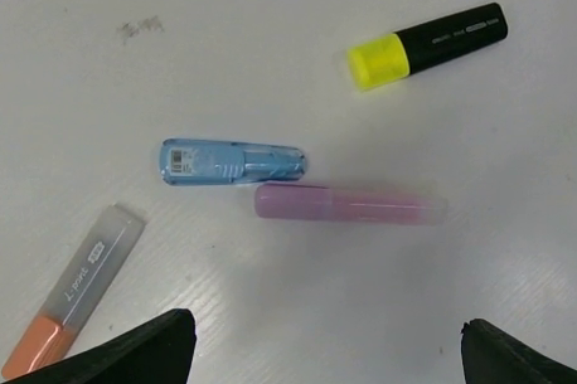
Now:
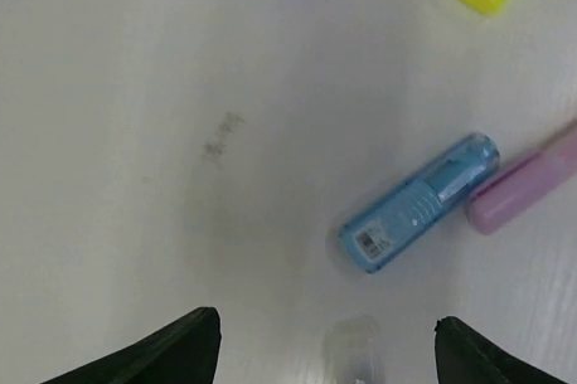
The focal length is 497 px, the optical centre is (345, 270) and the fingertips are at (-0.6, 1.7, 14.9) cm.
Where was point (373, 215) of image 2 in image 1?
[195, 146]
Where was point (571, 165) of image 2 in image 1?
[334, 212]
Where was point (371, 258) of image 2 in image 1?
[171, 171]
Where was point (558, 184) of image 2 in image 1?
[321, 219]
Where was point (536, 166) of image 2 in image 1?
[311, 193]
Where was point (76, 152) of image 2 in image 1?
out of view
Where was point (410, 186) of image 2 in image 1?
[231, 146]
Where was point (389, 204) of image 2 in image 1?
[210, 146]
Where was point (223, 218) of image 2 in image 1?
[100, 76]
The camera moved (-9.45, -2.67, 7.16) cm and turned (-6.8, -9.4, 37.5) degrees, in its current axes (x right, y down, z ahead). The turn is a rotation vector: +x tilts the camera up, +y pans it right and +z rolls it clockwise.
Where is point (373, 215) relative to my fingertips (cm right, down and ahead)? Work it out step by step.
In image 1: (195, 146)
Lens distortion: small
With the camera's turn undone = (195, 146) rotated by (6.8, 9.4, -37.5) degrees = (212, 183)
Shift in x = 212 − 373 = -161 px
Pixels from centre = 212 − 345 = -133 px
Depth = (focal length × move right − pixels from centre × move ahead) ÷ shift = (497 × (-9.45) − (-133) × 7.16) ÷ (-161) = (-4696.65 − (-952.28)) ÷ (-161) = -3744.37 ÷ (-161) = 23.3 cm
Right of the camera = (x − centre x) × depth ÷ focal length = (373 − 345) × 23.3 ÷ 497 = 1.3 cm
Down from the camera = (y − centre y) × depth ÷ focal length = (215 − 270) × 23.3 ÷ 497 = -2.6 cm
From the fingertips = (right, down, depth) − fingertips = (1.3, -2.6, 23.3) − (-0.6, 1.7, 14.9) = (1.9, -4.3, 8.4) cm
Between the fingers? no
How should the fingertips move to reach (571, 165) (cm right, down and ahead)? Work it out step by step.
In image 1: (334, 212)
Lens distortion: small
With the camera's turn undone = (334, 212) rotated by (6.8, 9.4, -37.5) degrees = (358, 148)
Shift in x = 358 − 571 = -213 px
Pixels from centre = 358 − 345 = 13 px
Depth = (focal length × move right − pixels from centre × move ahead) ÷ shift = (497 × (-9.45) − 13 × 7.16) ÷ (-213) = (-4696.65 − 93.08) ÷ (-213) = -4789.73 ÷ (-213) = 22.5 cm
Right of the camera = (x − centre x) × depth ÷ focal length = (571 − 345) × 22.5 ÷ 497 = 10.2 cm
Down from the camera = (y − centre y) × depth ÷ focal length = (165 − 270) × 22.5 ÷ 497 = -4.8 cm
From the fingertips = (right, down, depth) − fingertips = (10.2, -4.8, 22.5) − (-0.6, 1.7, 14.9) = (10.8, -6.5, 7.6) cm
Between the fingers? no
